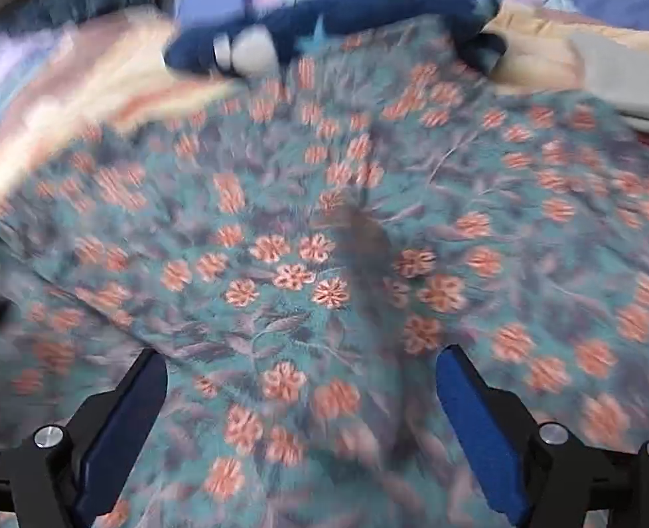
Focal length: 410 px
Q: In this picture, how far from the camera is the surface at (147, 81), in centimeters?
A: Approximately 50.0 cm
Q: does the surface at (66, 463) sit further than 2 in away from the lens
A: Yes
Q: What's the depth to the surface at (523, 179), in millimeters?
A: Approximately 220 mm
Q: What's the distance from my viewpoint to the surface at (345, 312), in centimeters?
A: Approximately 19.3 cm
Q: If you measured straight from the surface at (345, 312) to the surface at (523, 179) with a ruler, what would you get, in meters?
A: Approximately 0.133 m
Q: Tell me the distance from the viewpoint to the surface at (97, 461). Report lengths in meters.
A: Approximately 0.063 m
